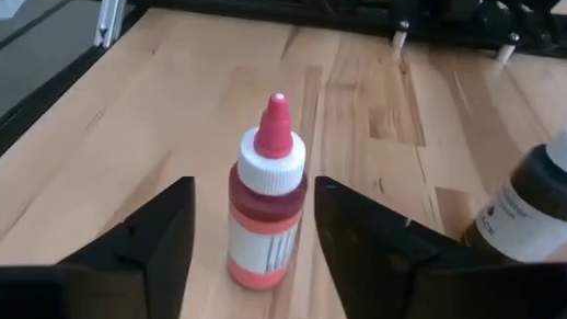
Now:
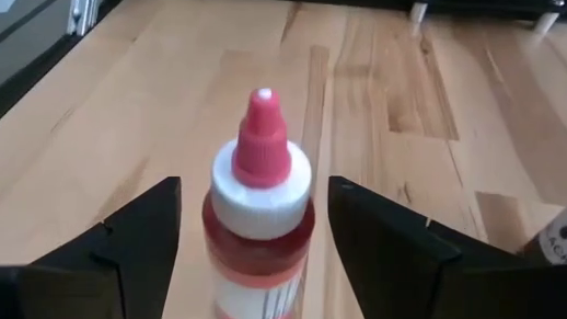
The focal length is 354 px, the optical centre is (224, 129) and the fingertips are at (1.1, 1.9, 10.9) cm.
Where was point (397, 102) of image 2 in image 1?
[377, 114]
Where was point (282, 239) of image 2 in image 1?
[285, 196]
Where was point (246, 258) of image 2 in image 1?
[259, 208]
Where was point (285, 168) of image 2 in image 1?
[289, 146]
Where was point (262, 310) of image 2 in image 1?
[267, 255]
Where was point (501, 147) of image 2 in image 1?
[459, 153]
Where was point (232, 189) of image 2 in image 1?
[253, 158]
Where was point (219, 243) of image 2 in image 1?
[240, 199]
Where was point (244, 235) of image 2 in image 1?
[259, 191]
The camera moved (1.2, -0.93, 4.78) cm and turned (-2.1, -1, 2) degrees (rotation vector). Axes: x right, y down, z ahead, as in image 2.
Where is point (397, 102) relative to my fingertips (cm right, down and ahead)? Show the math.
Same point in image 1: (377, 114)
Lens distortion: small
With the camera's turn undone = (377, 114) rotated by (2.1, 1, -2) degrees = (384, 95)
Disparity in x = 384 - 397 = -13 px
Pixels from centre = 384 - 224 = 160 px
Depth = (focal length * move right - pixels from centre * move ahead) / disparity = (354 * 1.2 - 160 * 4.78) / (-13) = (424.8 - 764.8) / (-13) = -340 / (-13) = 26.2 cm
Right of the camera = (x - centre x) * depth / focal length = (397 - 224) * 26.2 / 354 = 12.8 cm
Down from the camera = (y - centre y) * depth / focal length = (102 - 129) * 26.2 / 354 = -2.0 cm
From the fingertips = (right, down, depth) - fingertips = (12.8, -2.0, 26.2) - (1.1, 1.9, 10.9) = (11.7, -3.9, 15.3) cm
Is that point where the fingertips would close? no
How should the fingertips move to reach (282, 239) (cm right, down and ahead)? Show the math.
Same point in image 1: (285, 196)
Lens distortion: small
With the camera's turn undone = (285, 196) rotated by (2.1, 1, -2) degrees = (293, 181)
Disparity in y = 181 - 239 = -58 px
Pixels from centre = 181 - 129 = 52 px
Depth = (focal length * move down - pixels from centre * move ahead) / disparity = (354 * (-0.93) - 52 * 4.78) / (-58) = (-329.22 - 248.56) / (-58) = -577.78 / (-58) = 10.0 cm
Right of the camera = (x - centre x) * depth / focal length = (282 - 224) * 10.0 / 354 = 1.6 cm
Down from the camera = (y - centre y) * depth / focal length = (239 - 129) * 10.0 / 354 = 3.1 cm
From the fingertips = (right, down, depth) - fingertips = (1.6, 3.1, 10.0) - (1.1, 1.9, 10.9) = (0.5, 1.2, -0.9) cm
Is that point where the fingertips would close? yes
